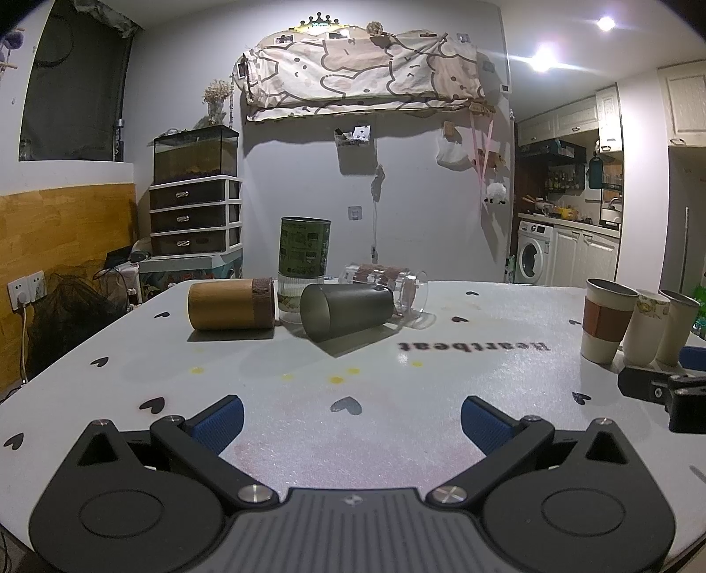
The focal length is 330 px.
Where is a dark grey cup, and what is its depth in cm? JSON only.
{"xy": [347, 309], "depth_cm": 40.3}
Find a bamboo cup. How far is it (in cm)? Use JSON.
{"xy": [232, 304], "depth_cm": 42.2}
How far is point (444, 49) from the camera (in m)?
0.957
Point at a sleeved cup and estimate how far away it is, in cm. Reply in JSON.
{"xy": [607, 324], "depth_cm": 32.8}
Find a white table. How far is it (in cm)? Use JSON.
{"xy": [412, 426], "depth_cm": 26.6}
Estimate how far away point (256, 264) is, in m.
1.324
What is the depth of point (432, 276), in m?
1.334
